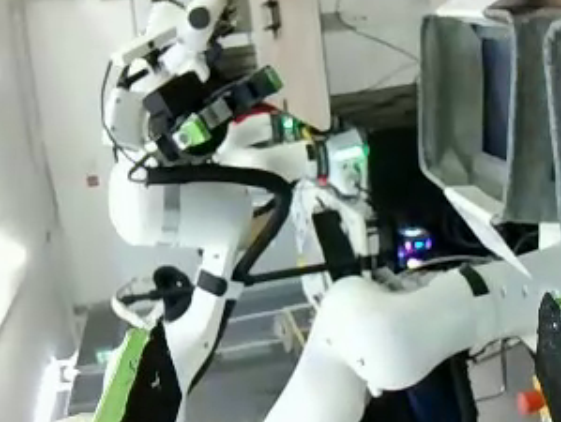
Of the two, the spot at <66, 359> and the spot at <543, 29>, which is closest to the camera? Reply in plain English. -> The spot at <543, 29> is nearer.
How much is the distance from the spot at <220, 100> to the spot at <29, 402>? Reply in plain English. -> Around 3.84 meters, point to point.
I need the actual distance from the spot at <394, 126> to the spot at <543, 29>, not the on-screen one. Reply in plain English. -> I'd say 1.39 meters.
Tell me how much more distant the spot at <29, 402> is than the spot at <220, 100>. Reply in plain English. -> It's 3.28 meters farther away.
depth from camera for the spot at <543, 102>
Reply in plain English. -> Somewhere near 0.64 meters.
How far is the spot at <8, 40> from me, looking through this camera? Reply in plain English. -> Maybe 4.66 meters.
